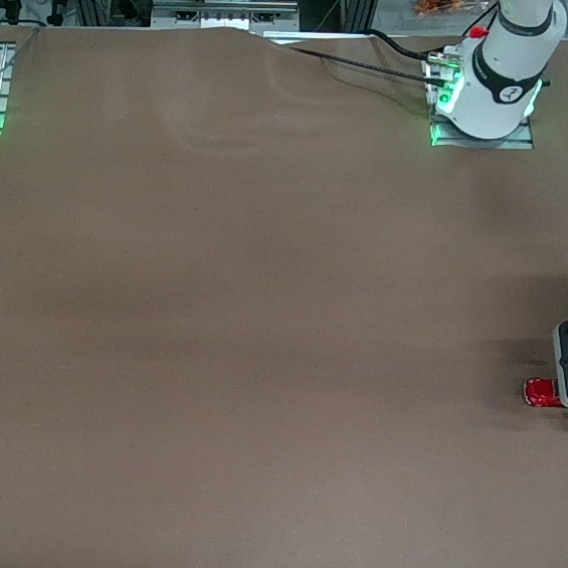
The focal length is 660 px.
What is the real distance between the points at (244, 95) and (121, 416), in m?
0.661
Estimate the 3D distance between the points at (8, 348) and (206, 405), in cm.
34.9
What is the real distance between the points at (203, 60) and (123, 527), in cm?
90.1
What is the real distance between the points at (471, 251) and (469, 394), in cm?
26.6
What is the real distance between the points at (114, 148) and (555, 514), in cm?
98.9
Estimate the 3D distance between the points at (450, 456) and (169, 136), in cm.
75.9
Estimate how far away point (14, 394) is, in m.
1.086
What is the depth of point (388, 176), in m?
1.220
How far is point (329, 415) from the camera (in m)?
1.076
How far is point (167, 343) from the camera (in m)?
1.118
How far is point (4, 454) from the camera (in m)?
1.055
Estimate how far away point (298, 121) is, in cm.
124.5
